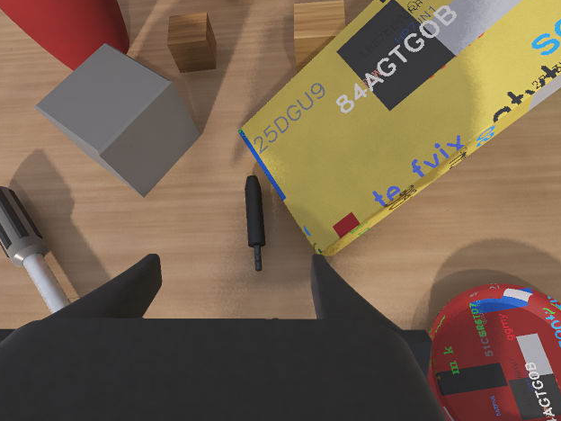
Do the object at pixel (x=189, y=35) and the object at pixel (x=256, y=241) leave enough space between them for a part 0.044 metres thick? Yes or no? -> Yes.
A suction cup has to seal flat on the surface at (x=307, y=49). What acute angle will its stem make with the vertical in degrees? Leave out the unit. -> 90
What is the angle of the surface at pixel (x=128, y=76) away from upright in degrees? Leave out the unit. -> 90
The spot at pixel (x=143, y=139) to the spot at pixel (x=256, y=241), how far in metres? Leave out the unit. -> 0.079
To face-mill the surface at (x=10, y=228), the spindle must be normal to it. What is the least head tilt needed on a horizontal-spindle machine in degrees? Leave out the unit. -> 83
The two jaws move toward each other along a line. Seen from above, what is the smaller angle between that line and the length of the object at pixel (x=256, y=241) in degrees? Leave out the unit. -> 84
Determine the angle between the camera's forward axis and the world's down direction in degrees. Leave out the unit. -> 23
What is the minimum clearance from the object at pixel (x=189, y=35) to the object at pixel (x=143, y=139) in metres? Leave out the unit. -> 0.031
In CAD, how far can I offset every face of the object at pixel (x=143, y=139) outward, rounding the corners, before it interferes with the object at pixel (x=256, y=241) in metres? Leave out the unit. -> 0.045
